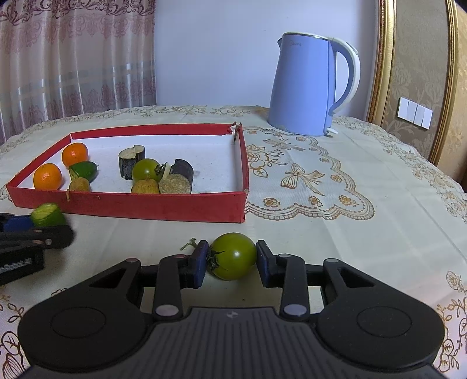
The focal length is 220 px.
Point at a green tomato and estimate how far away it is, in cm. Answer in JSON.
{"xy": [233, 256], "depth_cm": 12.4}
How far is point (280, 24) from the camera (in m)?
0.80
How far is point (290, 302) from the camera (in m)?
0.06
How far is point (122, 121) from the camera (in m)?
0.48
